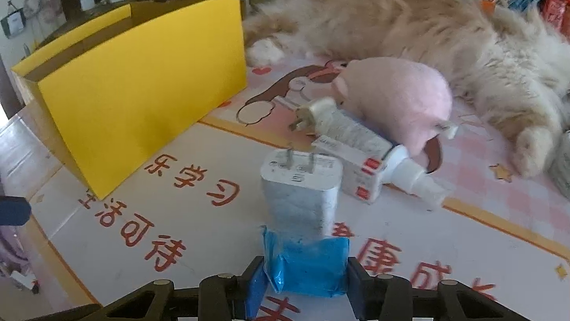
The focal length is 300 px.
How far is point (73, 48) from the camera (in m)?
0.277
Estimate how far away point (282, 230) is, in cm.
18.4
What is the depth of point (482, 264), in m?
0.171
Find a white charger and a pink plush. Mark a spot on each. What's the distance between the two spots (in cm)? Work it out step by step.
White charger: pixel (301, 192), depth ~ 15.6 cm
Pink plush: pixel (398, 101), depth ~ 20.6 cm
Difference in the image plane ~ 9.9 cm
Depth difference = 20.6 - 15.6 = 5.0 cm
Straight-line distance = sqrt(difference in the image plane**2 + depth difference**2) = sqrt(9.9**2 + 5.0**2) = 11.1 cm
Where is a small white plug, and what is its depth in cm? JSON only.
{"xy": [315, 113], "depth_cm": 23.9}
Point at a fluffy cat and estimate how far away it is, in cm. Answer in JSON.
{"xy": [433, 34], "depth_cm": 27.8}
